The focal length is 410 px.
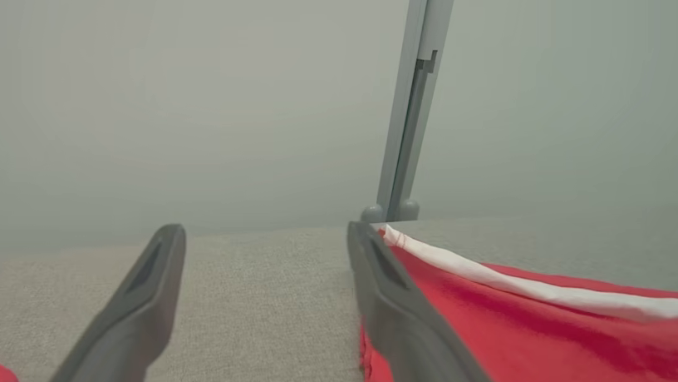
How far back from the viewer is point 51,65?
47.3cm

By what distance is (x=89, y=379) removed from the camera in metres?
0.057

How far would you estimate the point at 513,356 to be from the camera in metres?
0.252

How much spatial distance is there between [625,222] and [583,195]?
45.8 centimetres

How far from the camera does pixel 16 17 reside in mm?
438

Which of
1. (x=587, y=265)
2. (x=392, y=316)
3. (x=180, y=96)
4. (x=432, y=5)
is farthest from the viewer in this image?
(x=432, y=5)

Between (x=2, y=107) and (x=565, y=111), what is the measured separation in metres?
0.902

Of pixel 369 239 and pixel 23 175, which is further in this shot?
pixel 23 175

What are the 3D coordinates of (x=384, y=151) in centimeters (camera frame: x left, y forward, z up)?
(-7.3, 71.5, 6.7)

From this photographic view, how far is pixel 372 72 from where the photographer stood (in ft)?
2.110

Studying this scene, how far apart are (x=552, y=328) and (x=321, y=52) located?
0.463m

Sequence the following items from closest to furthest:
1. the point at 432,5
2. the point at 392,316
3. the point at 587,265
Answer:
the point at 392,316 < the point at 587,265 < the point at 432,5

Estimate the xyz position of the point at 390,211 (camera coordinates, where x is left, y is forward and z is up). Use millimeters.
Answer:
(-94, 788, -39)

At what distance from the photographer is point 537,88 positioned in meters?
0.762

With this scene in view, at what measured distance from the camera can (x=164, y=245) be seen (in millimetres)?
90

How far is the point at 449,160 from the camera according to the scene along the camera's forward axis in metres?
0.774

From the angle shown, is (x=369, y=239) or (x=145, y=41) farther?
(x=145, y=41)

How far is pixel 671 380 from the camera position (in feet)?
0.813

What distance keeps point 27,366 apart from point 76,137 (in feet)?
1.304

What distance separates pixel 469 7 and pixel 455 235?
1.322 feet

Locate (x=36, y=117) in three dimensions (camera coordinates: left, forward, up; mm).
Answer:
(401, 489, 100)

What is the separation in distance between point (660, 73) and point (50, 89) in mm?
1023
